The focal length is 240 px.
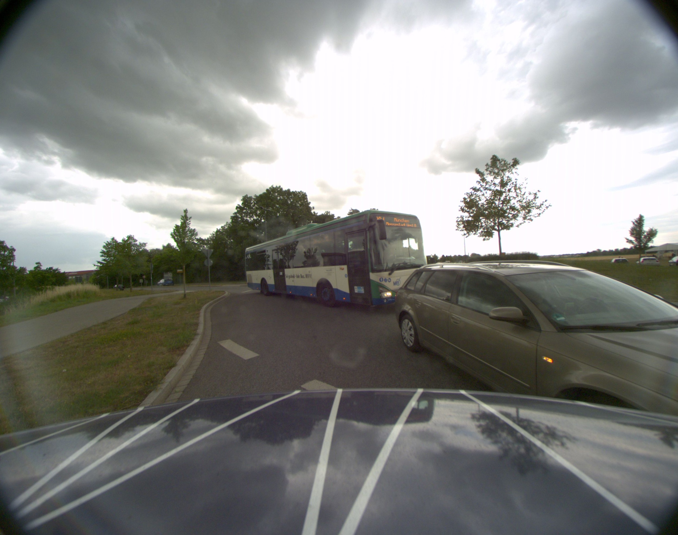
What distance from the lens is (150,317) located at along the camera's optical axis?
8236 millimetres

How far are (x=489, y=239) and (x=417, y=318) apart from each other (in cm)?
1617

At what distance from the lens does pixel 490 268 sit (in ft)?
44.5

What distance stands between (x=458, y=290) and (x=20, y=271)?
33723 millimetres

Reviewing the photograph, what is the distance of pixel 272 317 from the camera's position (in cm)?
820

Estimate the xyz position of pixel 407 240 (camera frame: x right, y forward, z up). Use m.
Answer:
(2.12, 7.50, 0.92)

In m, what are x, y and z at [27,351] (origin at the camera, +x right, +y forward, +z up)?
(-6.99, 5.31, -1.82)

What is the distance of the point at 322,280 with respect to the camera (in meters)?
8.38

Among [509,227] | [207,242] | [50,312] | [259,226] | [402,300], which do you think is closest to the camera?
[402,300]

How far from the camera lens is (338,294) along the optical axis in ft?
25.4

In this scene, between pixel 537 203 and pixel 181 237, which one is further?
pixel 537 203

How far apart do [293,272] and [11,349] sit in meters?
7.53

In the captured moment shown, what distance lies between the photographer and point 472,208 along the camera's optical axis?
56.8 feet

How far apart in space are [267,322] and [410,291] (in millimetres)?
4788

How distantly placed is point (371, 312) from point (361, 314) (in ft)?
1.71

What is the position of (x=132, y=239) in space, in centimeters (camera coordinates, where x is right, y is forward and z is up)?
(-2233, 2558, 328)

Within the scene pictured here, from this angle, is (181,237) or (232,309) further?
(181,237)

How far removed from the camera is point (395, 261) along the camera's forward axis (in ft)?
27.9

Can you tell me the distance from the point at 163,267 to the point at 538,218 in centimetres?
7580

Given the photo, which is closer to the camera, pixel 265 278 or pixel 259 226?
pixel 265 278

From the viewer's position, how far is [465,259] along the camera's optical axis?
18.6m

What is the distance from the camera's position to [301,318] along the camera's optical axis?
25.0 feet

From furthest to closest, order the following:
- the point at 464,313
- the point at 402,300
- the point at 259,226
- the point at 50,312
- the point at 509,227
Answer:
the point at 259,226
the point at 509,227
the point at 50,312
the point at 402,300
the point at 464,313
